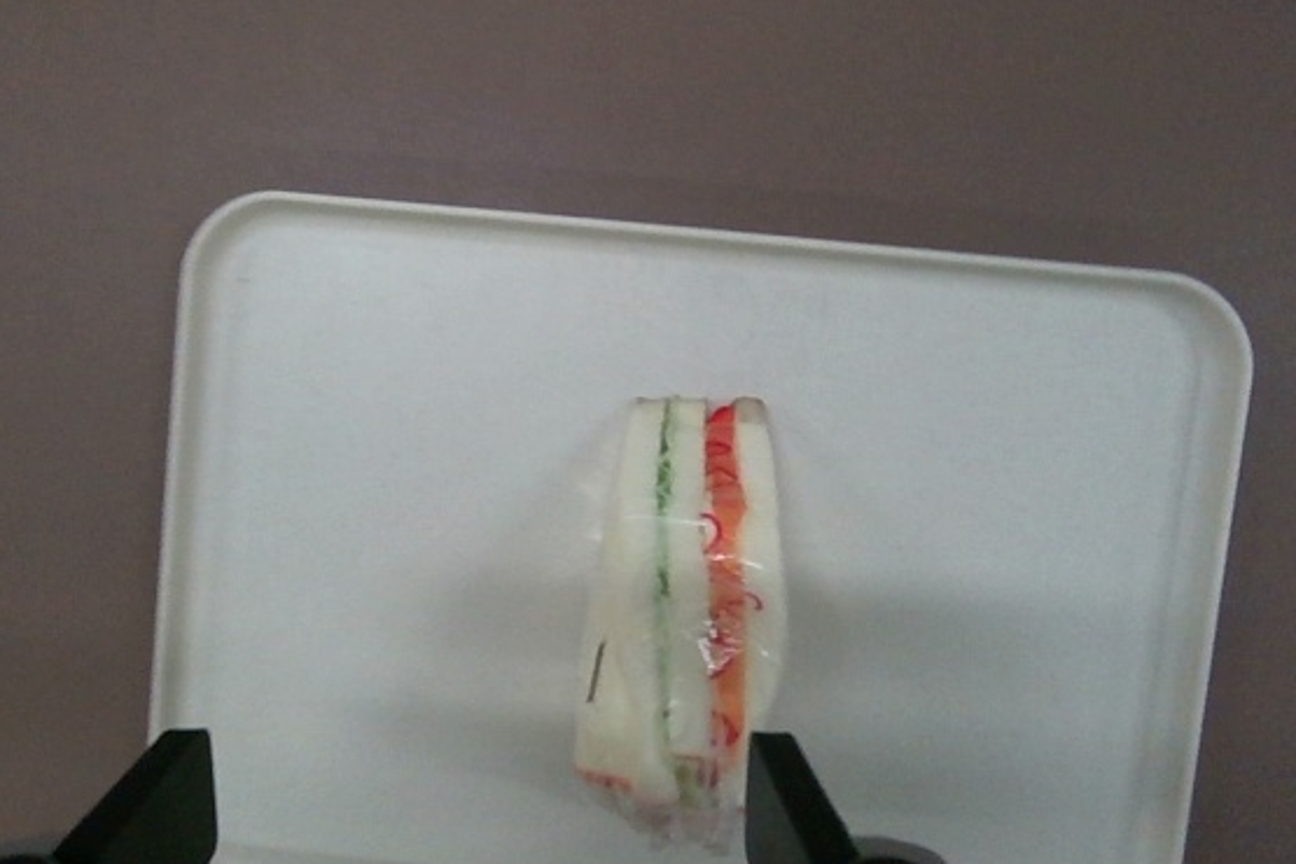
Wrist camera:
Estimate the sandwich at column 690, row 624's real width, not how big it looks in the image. 60 mm
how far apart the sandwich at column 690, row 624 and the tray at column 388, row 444 135 mm
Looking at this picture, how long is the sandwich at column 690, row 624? 142 mm
